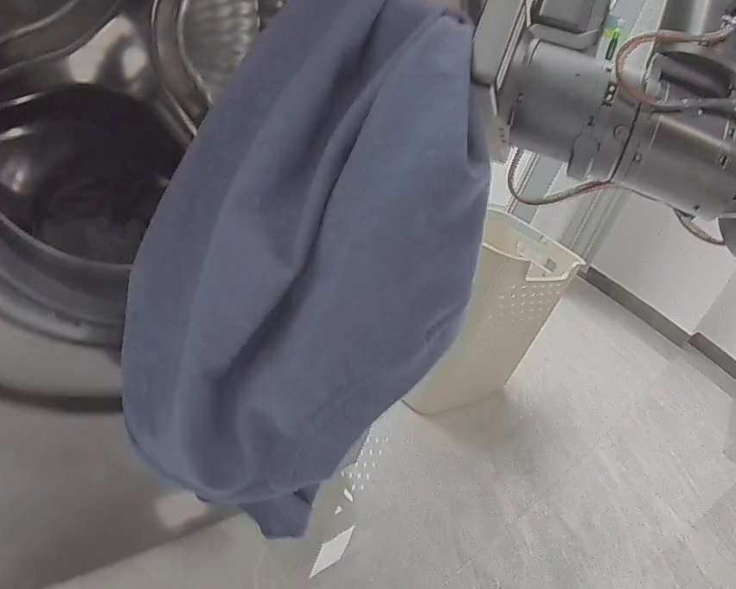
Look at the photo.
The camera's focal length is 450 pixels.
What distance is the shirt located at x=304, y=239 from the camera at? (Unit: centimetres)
19.2 centimetres from the camera.

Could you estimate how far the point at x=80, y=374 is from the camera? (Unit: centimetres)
Depth: 29.2 centimetres.

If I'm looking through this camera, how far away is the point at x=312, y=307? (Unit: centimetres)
19.5 centimetres.

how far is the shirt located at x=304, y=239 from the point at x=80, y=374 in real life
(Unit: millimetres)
About 220 millimetres.

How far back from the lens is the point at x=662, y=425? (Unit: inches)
It's roughly 45.5 inches from the lens.

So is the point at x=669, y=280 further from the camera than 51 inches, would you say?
yes

